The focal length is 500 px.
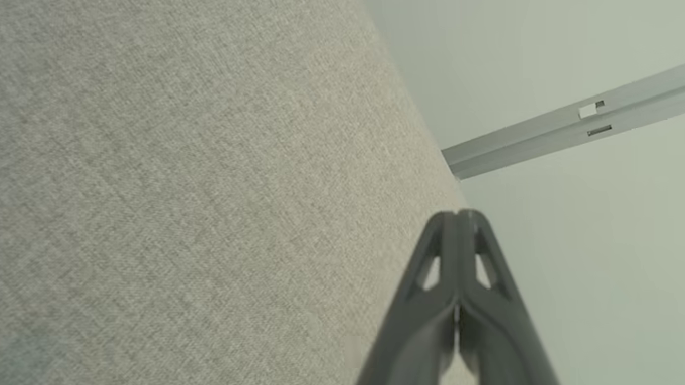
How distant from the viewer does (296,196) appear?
0.243 m

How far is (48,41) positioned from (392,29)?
0.560m

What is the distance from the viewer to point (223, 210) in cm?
20.7

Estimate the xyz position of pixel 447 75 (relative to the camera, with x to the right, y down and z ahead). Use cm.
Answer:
(14.7, -16.4, 68.2)

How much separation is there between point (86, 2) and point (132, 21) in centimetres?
1.6

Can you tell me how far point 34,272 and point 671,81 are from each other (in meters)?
0.684

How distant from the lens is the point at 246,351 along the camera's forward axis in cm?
19.5

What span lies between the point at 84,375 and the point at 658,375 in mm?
986

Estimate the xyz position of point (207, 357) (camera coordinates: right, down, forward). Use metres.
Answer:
(-0.046, 0.058, 0.183)

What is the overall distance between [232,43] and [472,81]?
49.7 centimetres

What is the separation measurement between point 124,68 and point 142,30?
0.065 feet

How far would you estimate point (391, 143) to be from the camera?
344mm

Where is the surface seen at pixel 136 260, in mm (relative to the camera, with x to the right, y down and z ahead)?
(-65, 22, 173)

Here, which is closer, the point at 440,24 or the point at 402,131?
the point at 402,131

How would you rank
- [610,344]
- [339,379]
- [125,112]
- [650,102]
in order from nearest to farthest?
[125,112]
[339,379]
[650,102]
[610,344]

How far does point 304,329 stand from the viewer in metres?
0.222

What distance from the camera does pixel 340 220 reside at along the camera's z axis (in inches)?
10.46

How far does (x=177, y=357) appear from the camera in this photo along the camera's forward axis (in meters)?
0.174

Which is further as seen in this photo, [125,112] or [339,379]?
[339,379]

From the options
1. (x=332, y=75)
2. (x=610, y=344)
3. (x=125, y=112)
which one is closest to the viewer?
(x=125, y=112)

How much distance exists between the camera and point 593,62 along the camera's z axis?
595 mm

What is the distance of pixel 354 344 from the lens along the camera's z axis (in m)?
0.245
